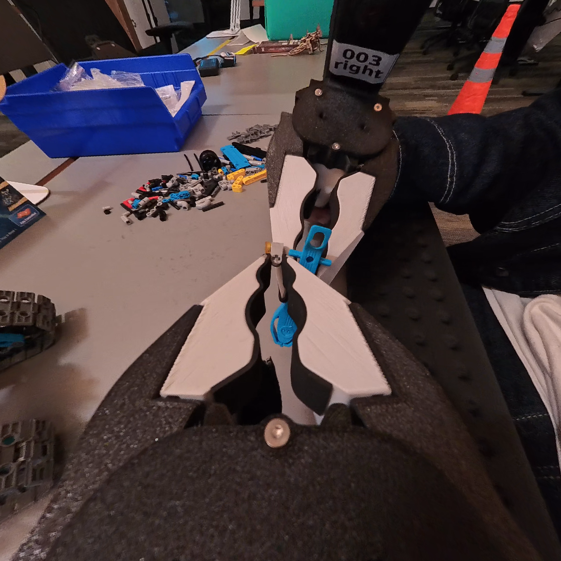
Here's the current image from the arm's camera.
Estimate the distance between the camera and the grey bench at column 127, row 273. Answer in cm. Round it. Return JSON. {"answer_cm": 27}
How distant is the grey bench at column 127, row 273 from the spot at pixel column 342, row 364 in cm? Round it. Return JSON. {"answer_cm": 28}
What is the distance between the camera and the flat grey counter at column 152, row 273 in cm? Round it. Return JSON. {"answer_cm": 27}
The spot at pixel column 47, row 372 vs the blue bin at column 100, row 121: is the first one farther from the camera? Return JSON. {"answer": false}
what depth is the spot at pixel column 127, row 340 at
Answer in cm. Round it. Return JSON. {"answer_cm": 22}
